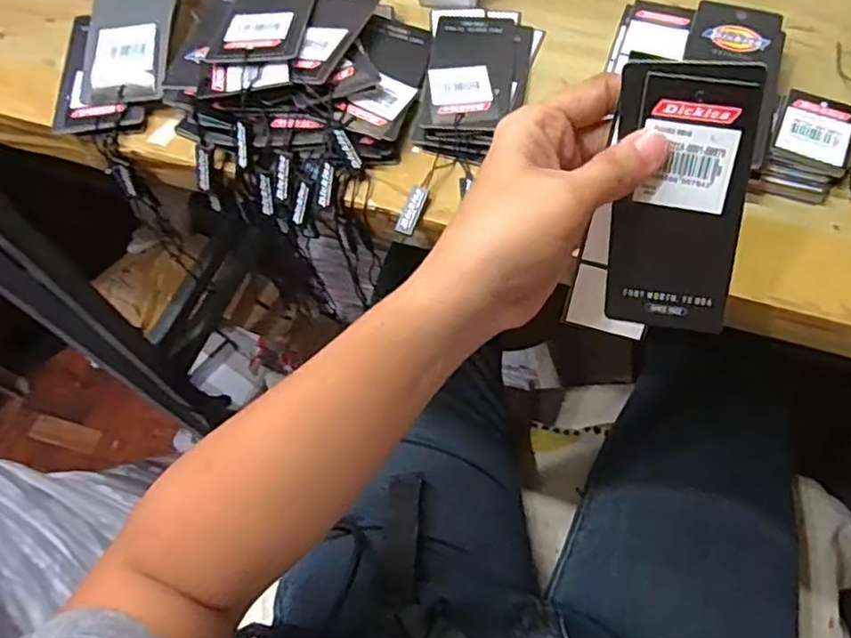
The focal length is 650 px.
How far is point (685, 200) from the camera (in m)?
0.255
